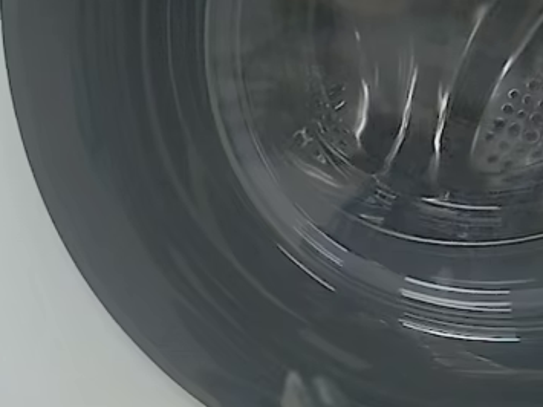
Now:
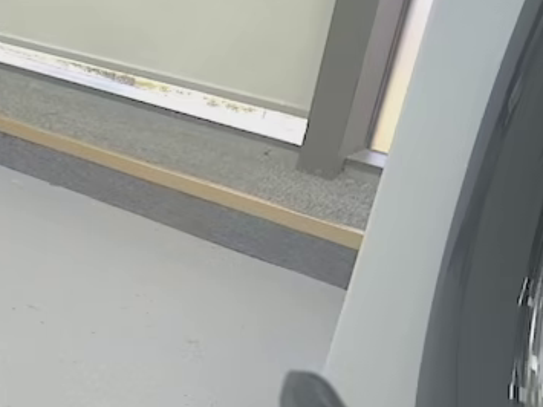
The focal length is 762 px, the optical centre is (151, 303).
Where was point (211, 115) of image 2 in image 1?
out of view
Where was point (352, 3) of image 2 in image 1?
out of view
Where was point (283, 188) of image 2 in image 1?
out of view
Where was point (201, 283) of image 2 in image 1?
out of view
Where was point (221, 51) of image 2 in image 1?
out of view
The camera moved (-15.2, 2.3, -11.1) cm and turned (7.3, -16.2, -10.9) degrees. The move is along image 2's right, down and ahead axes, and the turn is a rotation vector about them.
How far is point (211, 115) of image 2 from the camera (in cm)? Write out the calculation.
Same point in image 1: out of view, so can't triangulate
Depth ≈ 168.2 cm
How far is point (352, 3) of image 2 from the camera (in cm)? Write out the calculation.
Same point in image 1: out of view, so can't triangulate
Depth ≈ 133.5 cm
